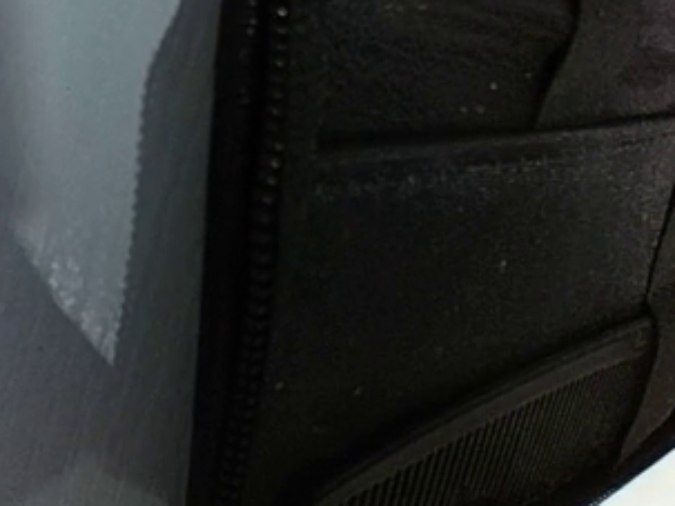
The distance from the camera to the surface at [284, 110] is 7.4 centimeters.
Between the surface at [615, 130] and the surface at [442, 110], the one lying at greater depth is the surface at [615, 130].
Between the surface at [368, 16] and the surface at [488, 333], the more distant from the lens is the surface at [488, 333].
